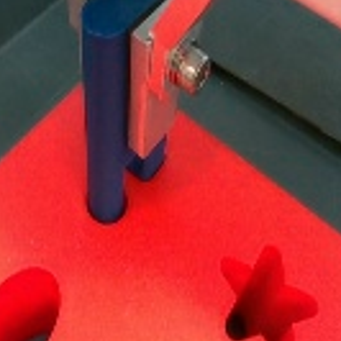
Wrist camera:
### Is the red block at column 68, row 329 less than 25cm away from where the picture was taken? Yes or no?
yes

